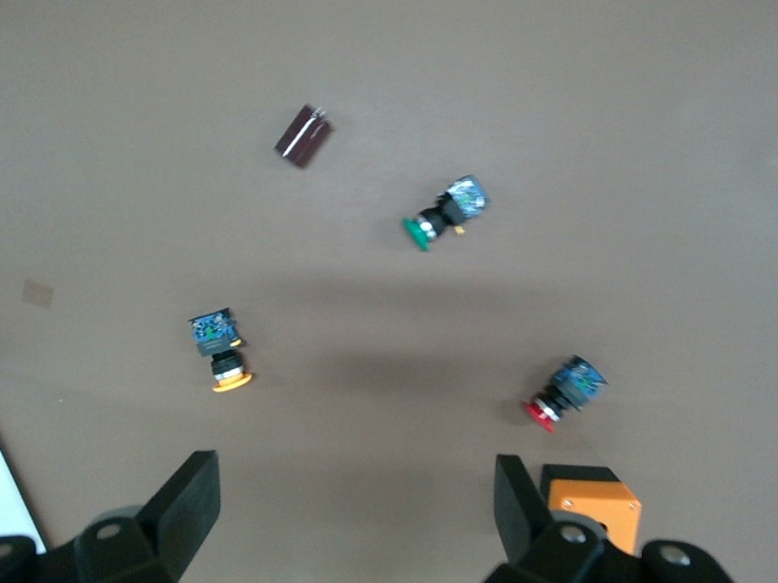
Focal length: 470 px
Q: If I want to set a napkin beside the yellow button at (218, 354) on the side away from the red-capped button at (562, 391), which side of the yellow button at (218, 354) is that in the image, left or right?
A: left
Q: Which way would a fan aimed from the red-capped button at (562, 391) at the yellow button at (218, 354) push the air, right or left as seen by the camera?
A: left
